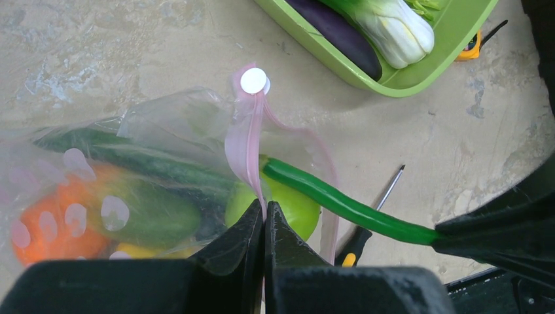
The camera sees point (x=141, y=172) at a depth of 0.264 meters.
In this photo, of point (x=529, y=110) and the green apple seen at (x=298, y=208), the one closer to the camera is the green apple seen at (x=298, y=208).
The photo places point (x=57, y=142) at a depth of 0.287 meters.
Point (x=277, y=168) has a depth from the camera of 0.186 meters.
